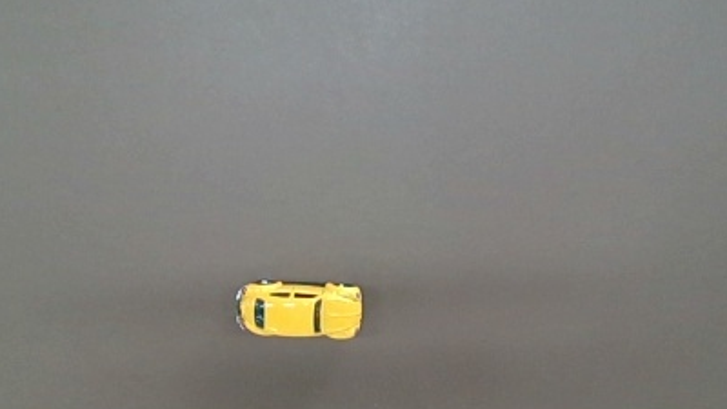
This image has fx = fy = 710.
Query: The yellow beetle car length? In centimetres, please.
Result: 10.8 cm
Query: how far away is the yellow beetle car from the camera in this shot
In centimetres, please.
Result: 59.6 cm
Query: Is the breadth of the yellow beetle car smaller than 9 cm? True or false?
Result: true
